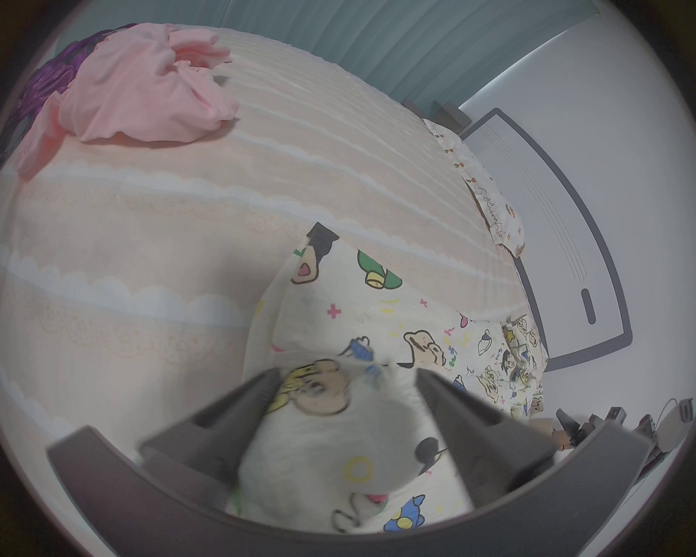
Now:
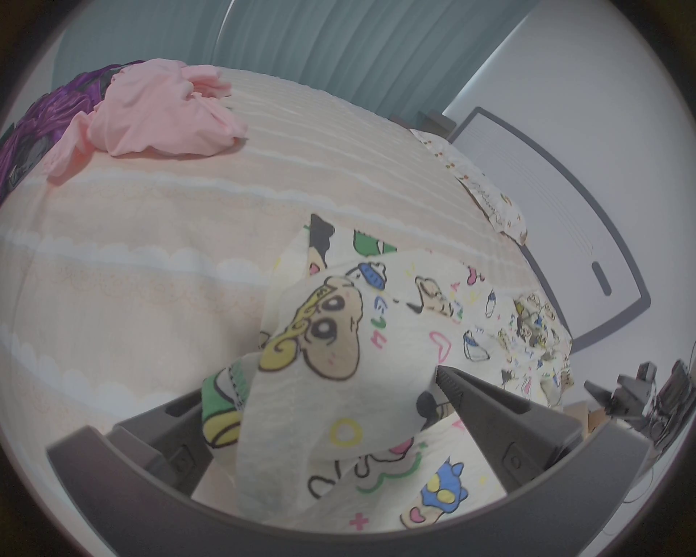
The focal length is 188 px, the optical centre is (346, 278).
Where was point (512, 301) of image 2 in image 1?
[501, 328]
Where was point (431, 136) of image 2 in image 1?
[443, 130]
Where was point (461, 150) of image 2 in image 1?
[472, 149]
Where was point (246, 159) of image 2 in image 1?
[232, 149]
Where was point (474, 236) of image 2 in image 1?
[474, 252]
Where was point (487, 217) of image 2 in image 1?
[488, 226]
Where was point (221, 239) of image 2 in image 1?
[192, 272]
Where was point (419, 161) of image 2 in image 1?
[429, 157]
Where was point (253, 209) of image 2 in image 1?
[233, 226]
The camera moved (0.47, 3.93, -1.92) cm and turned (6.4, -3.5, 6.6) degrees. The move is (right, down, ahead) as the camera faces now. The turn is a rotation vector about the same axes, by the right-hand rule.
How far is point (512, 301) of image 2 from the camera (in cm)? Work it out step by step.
Same point in image 1: (501, 328)
Lens distortion: too large to triangulate
Depth by eye ≈ 26.7 cm
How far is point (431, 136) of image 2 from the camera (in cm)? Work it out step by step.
Same point in image 1: (443, 130)
Lens distortion: too large to triangulate
Depth by eye ≈ 77.0 cm
